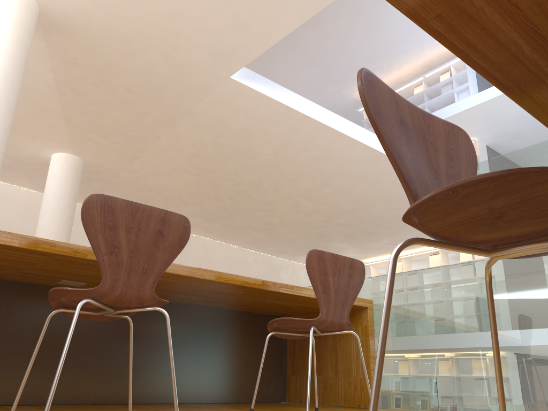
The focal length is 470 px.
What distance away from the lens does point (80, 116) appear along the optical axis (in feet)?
18.6

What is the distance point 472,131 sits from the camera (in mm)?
9204

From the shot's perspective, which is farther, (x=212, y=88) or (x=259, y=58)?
(x=259, y=58)

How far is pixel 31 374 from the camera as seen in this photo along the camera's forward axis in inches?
88.5

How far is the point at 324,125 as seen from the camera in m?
5.73

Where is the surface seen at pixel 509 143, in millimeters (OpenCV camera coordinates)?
(4765, -1263, 9615)

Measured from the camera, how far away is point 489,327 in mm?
2411

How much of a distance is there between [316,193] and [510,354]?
17.5 feet

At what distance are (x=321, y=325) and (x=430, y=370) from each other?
0.88m

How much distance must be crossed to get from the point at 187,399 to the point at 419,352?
1.34m

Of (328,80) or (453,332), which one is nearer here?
(453,332)

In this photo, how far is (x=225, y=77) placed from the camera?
5.03 meters

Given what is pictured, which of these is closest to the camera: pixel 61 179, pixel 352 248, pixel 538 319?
pixel 538 319

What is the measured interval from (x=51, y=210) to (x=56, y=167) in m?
0.61

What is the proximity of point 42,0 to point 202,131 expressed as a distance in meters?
2.41

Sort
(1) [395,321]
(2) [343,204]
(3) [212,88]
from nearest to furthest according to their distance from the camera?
(1) [395,321] < (3) [212,88] < (2) [343,204]

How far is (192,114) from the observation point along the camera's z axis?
568cm

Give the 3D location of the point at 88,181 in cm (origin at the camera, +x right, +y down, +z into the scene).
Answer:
(-289, -37, 740)

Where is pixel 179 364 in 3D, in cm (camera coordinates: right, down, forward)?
(-55, 91, 274)

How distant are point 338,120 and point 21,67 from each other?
3492 mm

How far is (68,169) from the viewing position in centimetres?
648

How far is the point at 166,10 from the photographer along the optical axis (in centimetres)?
415

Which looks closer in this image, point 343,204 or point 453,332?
point 453,332
